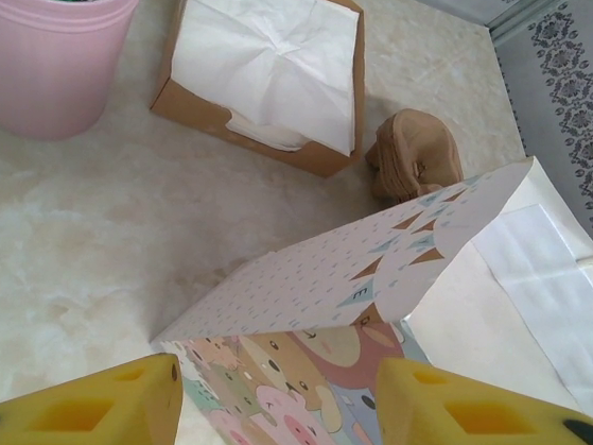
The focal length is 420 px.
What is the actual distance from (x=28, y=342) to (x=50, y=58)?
192 mm

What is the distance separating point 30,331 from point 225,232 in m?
0.176

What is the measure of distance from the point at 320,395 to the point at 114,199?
0.253 m

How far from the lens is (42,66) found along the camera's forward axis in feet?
0.794

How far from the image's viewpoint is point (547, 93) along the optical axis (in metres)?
0.788

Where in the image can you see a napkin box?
(263,61)

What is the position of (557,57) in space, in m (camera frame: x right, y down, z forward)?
(0.473, -0.299, 0.774)

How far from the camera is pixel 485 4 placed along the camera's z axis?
0.790 metres

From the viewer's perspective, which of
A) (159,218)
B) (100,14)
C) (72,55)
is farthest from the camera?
(159,218)

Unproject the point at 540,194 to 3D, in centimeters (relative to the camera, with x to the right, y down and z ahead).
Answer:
(10.6, -1.2, 18.5)

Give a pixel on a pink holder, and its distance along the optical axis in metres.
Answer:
(40, 51), 0.229 metres

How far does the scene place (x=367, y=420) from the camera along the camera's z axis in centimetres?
15.7

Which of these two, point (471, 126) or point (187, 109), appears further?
point (471, 126)

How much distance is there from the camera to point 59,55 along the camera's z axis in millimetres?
236

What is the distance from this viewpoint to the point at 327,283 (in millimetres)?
183

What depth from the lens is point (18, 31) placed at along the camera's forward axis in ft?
0.696

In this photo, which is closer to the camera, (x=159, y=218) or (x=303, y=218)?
(x=159, y=218)

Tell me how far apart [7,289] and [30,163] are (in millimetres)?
99

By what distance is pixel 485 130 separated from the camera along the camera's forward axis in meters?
0.698
